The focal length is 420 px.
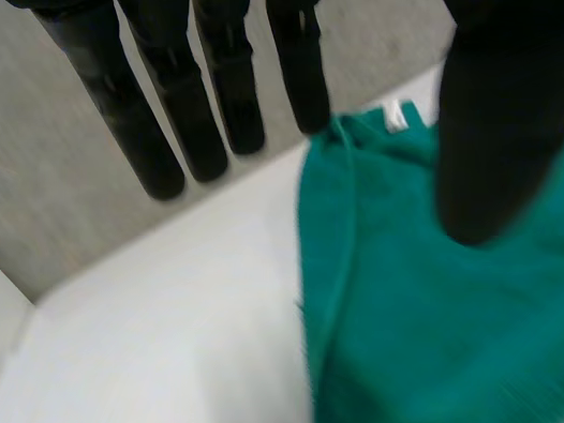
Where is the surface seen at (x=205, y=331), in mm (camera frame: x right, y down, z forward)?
(-71, 111, 389)

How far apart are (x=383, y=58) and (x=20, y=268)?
0.73 meters

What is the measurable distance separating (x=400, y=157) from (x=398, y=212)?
0.11 m

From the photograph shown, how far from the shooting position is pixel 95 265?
28.11 inches

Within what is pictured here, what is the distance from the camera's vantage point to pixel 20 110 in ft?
2.06

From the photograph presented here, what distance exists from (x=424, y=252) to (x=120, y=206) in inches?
21.08

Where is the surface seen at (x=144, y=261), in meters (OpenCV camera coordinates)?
(-0.201, 0.074, 0.619)

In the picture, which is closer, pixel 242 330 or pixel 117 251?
pixel 242 330

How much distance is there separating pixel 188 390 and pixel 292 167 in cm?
41.8

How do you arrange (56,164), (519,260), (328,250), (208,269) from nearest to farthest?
(519,260) → (328,250) → (208,269) → (56,164)

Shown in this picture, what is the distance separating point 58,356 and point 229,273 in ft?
0.74

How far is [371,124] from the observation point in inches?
21.67

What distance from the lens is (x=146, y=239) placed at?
0.70 m

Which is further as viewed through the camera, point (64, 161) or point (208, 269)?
point (64, 161)

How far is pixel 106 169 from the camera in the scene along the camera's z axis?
68.6 centimetres

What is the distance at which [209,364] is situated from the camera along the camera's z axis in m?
0.34

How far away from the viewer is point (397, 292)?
31.3 cm

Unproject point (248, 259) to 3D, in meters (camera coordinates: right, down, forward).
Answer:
(-0.038, 0.054, 0.470)

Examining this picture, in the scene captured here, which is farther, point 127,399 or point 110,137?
point 110,137

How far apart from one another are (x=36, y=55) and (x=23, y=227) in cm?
26.2

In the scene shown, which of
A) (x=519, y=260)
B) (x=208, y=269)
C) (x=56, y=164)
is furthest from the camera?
(x=56, y=164)

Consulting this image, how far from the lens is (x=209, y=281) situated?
471mm

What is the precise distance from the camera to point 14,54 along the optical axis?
60.6cm
